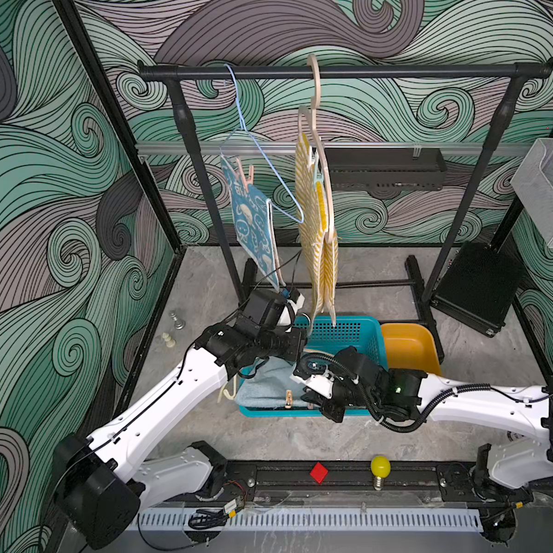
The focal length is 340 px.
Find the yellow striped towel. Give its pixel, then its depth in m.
(322, 259), 0.641 m
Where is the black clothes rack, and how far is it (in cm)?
(429, 287), 97.6 cm
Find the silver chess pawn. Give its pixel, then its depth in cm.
(179, 324), 100.4 cm
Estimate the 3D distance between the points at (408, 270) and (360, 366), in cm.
64.2
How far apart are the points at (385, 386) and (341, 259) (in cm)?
65.9
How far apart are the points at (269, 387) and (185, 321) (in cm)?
38.7
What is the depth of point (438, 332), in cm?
99.8
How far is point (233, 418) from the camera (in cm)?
84.4
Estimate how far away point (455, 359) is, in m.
0.952
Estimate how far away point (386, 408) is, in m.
0.568
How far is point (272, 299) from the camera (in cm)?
58.2
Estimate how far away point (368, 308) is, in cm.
106.6
